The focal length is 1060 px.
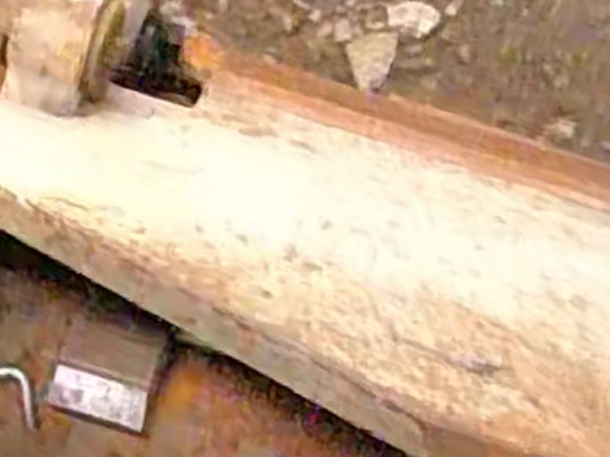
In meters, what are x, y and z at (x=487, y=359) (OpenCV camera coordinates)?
(0.063, 0.046, 0.371)

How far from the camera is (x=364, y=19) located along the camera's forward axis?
4.936ft

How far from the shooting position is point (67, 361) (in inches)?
19.02

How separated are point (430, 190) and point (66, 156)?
186 millimetres

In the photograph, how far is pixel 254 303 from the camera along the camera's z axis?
35.7 centimetres

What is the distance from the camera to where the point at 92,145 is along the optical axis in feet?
1.473

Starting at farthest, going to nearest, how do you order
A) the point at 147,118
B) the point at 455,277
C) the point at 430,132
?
the point at 430,132, the point at 147,118, the point at 455,277

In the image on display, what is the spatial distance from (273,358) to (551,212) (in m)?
0.251

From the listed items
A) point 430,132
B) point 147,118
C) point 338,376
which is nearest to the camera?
point 338,376

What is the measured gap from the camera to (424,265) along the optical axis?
17.06 inches

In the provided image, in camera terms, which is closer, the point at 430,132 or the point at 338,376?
the point at 338,376

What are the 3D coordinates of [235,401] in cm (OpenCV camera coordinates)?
(-3.2, 8.0, 48.8)

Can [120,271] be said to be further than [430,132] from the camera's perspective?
No

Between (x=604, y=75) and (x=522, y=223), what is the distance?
3.461ft

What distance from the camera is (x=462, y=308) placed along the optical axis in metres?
0.408

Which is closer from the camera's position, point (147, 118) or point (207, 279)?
point (207, 279)

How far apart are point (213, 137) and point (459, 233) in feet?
0.411

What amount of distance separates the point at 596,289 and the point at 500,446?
0.540ft

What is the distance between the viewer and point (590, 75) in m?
1.502

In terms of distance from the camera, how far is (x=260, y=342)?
34.4 centimetres

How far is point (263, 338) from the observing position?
344 millimetres

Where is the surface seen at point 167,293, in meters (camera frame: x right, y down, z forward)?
(-0.047, 0.022, 0.359)

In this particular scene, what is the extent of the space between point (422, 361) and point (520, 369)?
0.125 feet
